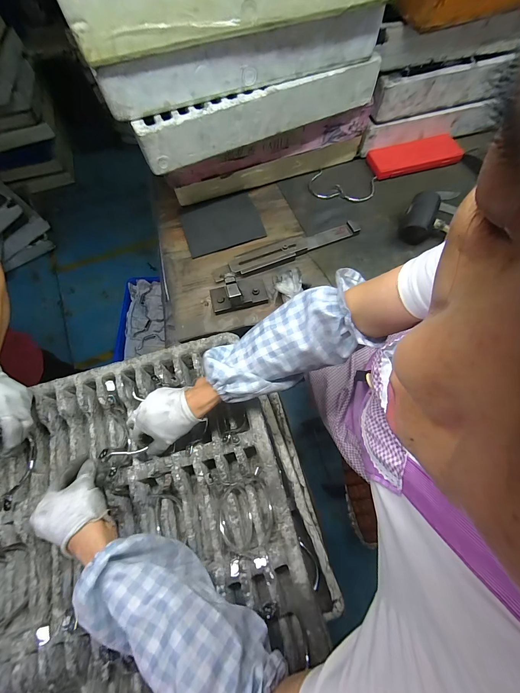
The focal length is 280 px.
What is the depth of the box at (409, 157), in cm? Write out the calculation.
Endpoints: (369, 167), (461, 147)
Physical size ~ 27.3 cm
Size in the image = sqrt((461 - 369)**2 + (167 - 147)**2) = 94 px
Depth = focal length * physical size / size in the image = 280 * 27.3 / 94 = 81.3 cm
